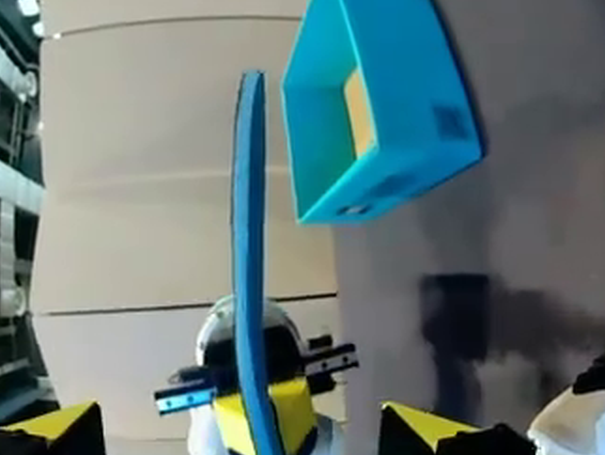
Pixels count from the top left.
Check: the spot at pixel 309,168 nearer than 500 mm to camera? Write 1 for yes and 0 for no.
0

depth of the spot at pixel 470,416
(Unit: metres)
Around 0.44 m

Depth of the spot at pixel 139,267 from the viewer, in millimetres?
Around 1607 mm

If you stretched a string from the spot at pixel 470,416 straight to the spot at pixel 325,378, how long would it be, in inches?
Around 12 in

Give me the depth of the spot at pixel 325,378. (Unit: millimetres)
Around 258 mm

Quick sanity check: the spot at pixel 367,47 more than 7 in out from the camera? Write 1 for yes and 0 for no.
1

